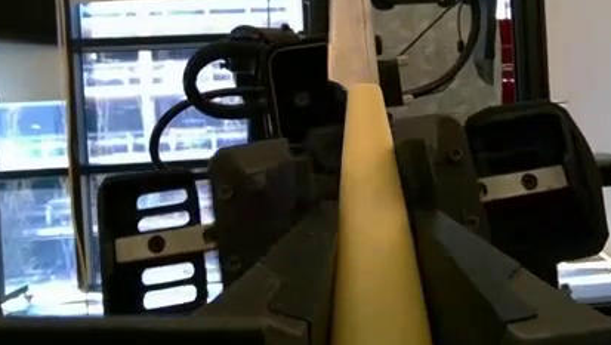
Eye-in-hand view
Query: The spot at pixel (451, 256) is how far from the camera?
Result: Roughly 0.08 meters
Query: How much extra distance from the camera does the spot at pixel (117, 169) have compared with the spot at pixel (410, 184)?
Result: Roughly 3.08 meters
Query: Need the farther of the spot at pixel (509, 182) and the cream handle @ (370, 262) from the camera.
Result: The spot at pixel (509, 182)
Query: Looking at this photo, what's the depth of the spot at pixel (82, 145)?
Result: Roughly 3.15 meters
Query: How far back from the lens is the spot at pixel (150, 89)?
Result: Roughly 3.17 meters
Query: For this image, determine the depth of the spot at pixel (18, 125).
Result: Roughly 3.06 meters
